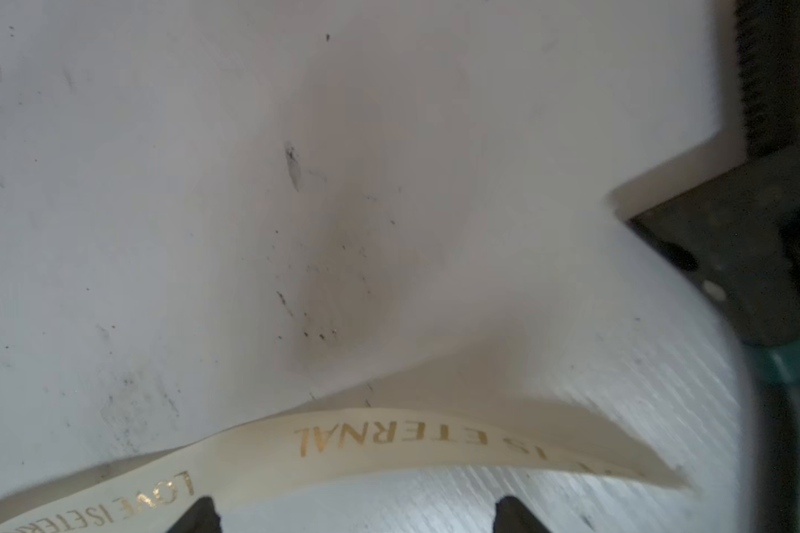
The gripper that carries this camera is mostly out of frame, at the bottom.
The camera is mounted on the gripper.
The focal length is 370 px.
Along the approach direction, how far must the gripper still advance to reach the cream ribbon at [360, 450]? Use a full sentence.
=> Projected onto the approach axis, the distance from the fingertips to the cream ribbon at [360, 450] comes to 3.0 cm.
